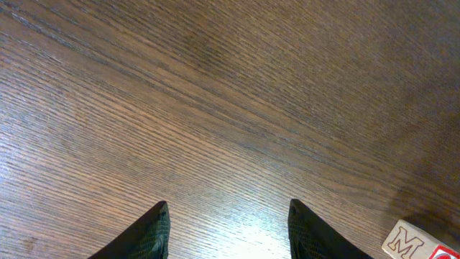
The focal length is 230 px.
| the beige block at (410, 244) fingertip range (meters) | 0.170 |
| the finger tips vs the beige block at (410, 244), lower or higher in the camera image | higher |
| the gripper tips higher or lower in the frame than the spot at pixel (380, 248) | higher |
